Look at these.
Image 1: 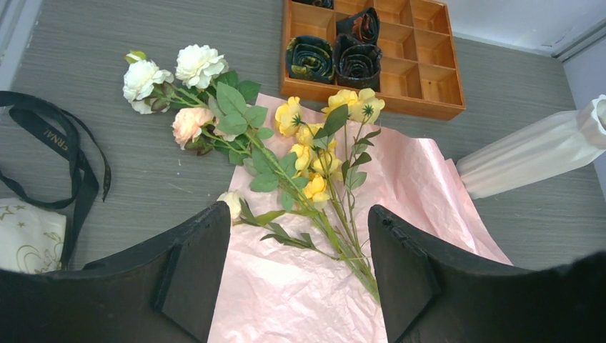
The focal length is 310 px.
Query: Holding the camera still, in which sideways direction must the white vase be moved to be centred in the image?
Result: left
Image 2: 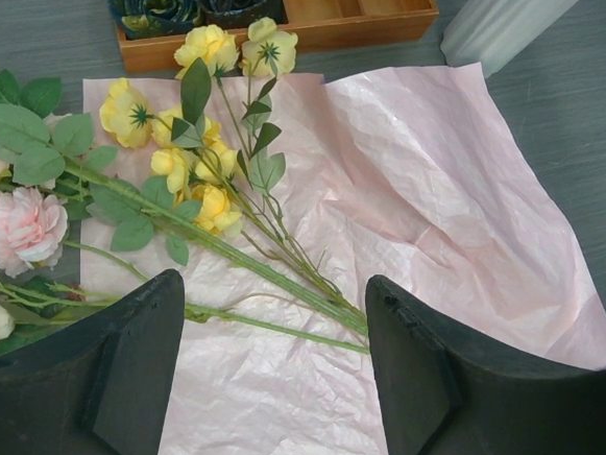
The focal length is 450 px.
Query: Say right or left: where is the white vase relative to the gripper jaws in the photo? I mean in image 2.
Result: right
